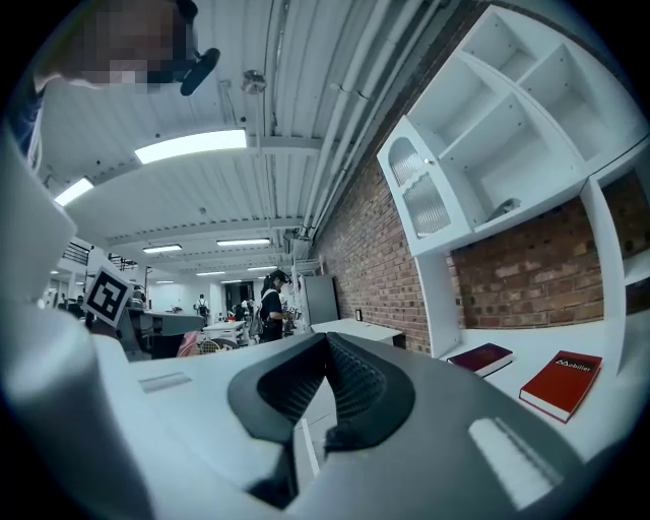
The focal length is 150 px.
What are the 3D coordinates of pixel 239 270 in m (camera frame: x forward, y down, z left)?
(4.052, 0.405, 2.547)

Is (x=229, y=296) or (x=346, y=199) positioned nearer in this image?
(x=346, y=199)

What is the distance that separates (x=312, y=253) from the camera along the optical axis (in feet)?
14.305

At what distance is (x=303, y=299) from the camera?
248.1 cm

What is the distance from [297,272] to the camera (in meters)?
3.310

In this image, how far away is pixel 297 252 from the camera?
169.72 inches

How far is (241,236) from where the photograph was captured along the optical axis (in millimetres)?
3411

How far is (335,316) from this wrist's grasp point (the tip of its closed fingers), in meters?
2.540

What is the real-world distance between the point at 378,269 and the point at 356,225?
0.605 m

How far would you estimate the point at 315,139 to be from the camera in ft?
4.915

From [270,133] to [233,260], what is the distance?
3607 mm

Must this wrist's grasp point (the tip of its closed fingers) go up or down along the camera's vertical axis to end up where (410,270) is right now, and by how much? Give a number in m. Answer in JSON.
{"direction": "down", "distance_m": 0.050}

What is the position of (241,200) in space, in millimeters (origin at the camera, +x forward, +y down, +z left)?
(2310, -954, 1461)

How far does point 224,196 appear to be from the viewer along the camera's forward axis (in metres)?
2.120

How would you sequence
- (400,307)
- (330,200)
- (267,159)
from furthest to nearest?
(330,200)
(267,159)
(400,307)

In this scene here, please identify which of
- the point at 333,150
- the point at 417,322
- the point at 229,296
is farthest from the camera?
the point at 229,296

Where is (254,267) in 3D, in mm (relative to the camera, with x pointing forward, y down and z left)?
(4145, 315, 2098)

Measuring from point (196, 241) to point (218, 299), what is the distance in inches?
82.16

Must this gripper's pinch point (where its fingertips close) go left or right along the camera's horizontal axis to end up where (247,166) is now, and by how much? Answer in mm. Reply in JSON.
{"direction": "left", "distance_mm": 1032}

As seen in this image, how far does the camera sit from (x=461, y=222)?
41.1cm

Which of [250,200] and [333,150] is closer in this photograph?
[333,150]

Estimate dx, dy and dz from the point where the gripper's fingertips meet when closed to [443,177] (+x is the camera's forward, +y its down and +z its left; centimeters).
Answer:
(33.8, -34.5, -43.3)

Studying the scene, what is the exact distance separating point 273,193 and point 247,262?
2.576m

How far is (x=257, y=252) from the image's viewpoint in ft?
13.093

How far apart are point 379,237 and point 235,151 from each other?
1756mm

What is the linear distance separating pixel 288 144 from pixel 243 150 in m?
0.499

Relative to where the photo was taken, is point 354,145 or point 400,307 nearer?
point 400,307
